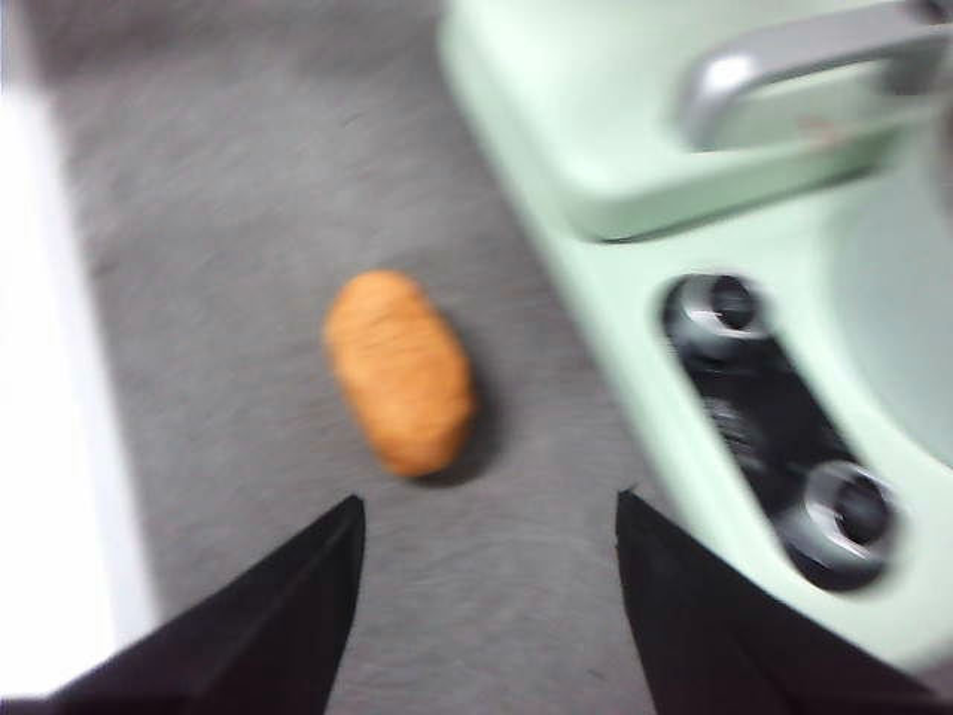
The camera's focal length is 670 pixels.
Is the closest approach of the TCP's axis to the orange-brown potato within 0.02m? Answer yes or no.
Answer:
No.
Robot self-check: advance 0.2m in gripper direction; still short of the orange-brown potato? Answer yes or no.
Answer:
No.
